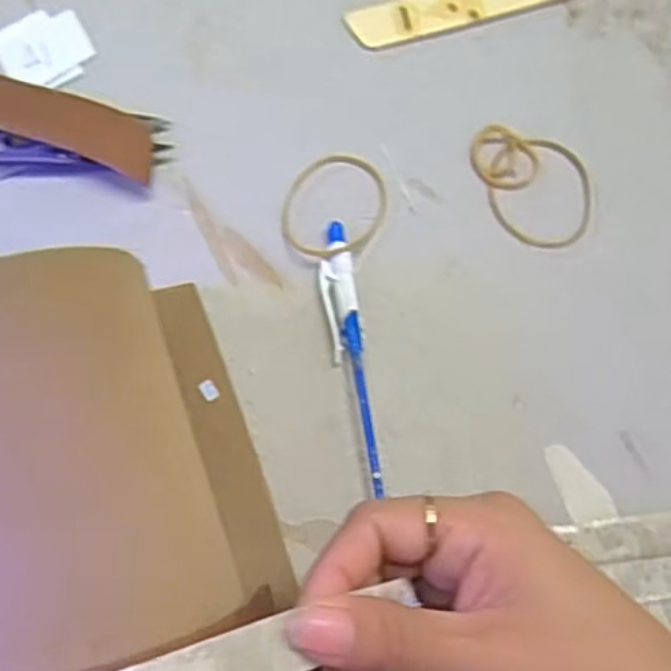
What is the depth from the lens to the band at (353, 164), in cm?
33.6
